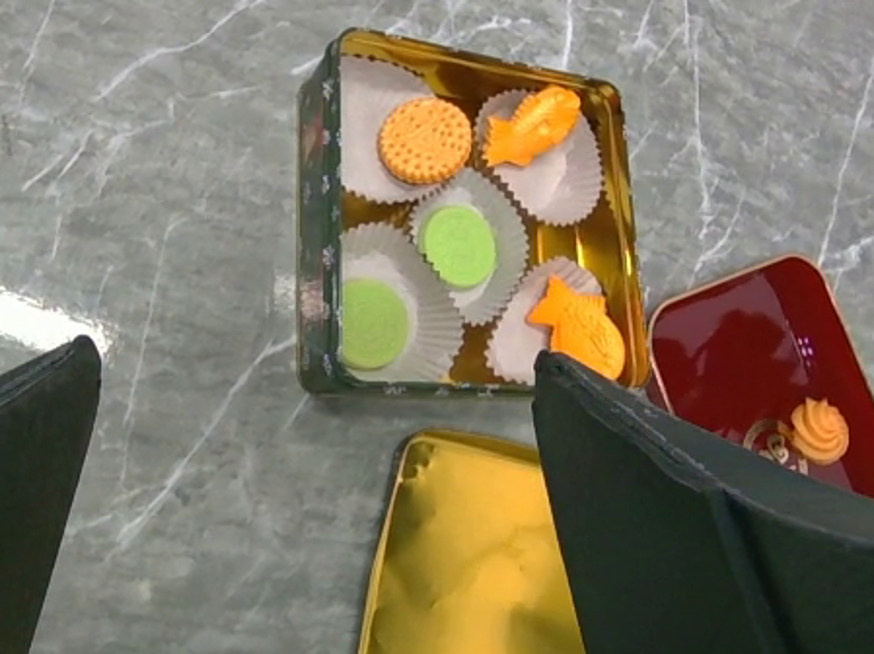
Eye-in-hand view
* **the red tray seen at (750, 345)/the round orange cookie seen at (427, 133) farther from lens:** the red tray
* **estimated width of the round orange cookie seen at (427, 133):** 1.9 inches
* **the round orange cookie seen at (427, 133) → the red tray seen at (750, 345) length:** 10.2 inches
